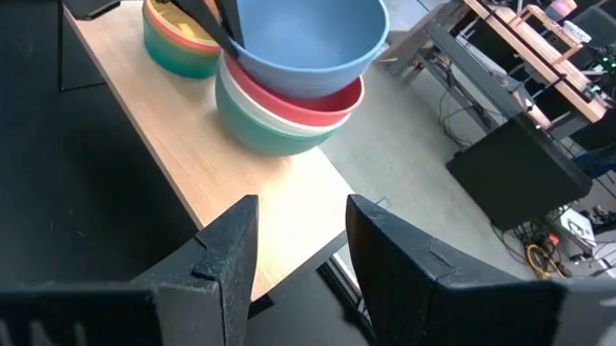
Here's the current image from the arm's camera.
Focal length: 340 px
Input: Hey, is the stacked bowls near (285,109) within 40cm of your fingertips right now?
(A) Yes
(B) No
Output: (A) Yes
